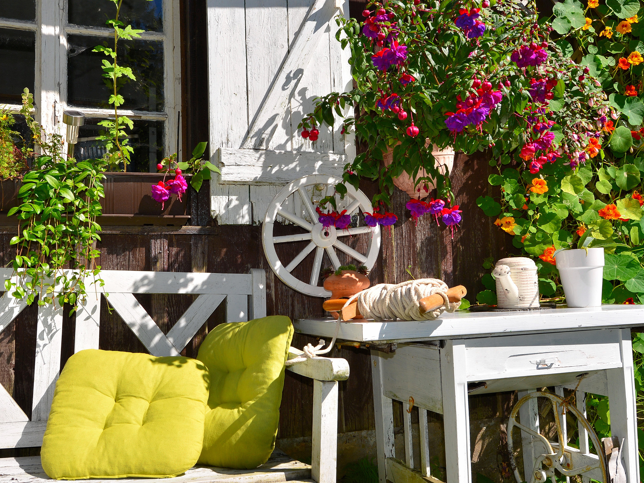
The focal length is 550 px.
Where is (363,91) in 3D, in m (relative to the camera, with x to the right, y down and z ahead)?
(0.15, -0.56, 2.06)

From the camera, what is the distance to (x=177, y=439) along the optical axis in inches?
56.7

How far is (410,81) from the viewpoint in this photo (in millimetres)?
1826

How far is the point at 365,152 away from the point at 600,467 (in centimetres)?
136

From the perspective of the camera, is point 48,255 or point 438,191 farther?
point 438,191

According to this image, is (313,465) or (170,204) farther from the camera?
(170,204)

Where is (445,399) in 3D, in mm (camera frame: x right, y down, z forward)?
(349, 453, 1622)

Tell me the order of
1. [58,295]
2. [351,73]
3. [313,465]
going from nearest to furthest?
[313,465], [58,295], [351,73]

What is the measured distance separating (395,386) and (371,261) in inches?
19.7

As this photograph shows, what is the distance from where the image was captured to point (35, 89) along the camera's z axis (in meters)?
2.03

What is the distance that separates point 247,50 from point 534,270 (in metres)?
1.31

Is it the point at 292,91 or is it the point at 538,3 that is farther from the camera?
the point at 538,3

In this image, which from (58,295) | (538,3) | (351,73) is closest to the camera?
(58,295)

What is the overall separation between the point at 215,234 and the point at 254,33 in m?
0.79

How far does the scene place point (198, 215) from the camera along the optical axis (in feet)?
6.86

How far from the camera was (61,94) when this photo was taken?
2049 millimetres

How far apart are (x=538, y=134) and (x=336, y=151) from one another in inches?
30.8

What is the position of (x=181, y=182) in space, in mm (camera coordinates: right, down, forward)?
(-490, -206, 1888)

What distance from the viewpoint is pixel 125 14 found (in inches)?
87.3

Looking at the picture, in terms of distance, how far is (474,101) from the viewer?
175 cm

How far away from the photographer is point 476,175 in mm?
2542

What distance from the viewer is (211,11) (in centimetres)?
207

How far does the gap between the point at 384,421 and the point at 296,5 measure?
1632mm
